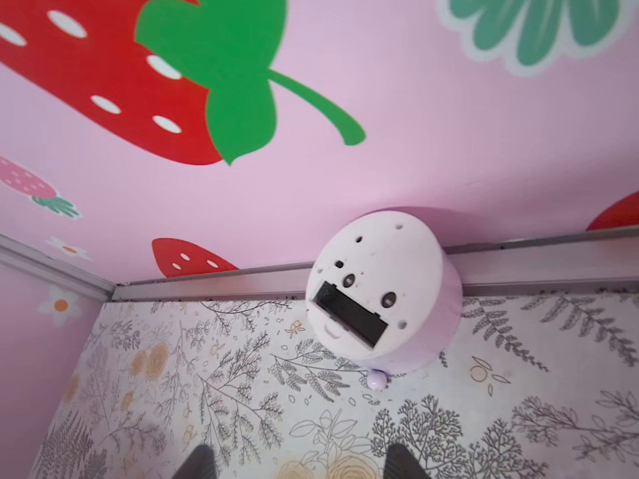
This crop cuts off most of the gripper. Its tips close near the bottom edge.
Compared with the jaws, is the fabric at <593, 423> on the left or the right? Right.
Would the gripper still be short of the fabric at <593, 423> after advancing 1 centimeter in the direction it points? Yes.
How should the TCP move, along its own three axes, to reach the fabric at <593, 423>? 116 mm to the right, then 22 mm down, then 34 mm forward.
